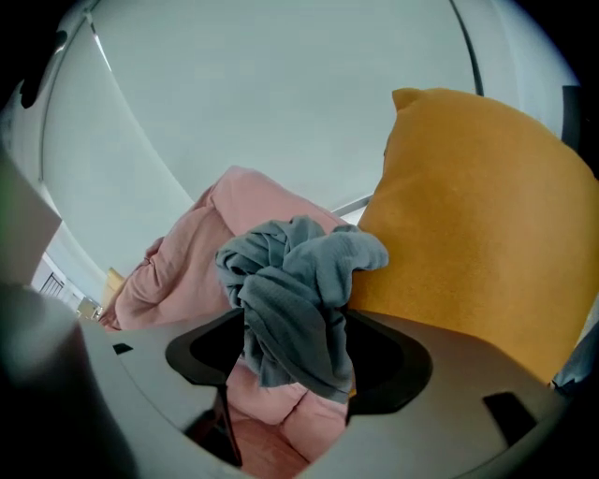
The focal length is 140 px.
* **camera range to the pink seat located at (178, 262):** 0.227 meters.
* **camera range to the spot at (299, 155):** 0.490 meters.
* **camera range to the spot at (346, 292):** 0.107 meters.
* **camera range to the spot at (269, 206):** 0.262 meters.
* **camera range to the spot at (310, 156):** 0.498 meters.
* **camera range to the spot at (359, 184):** 0.603 meters.
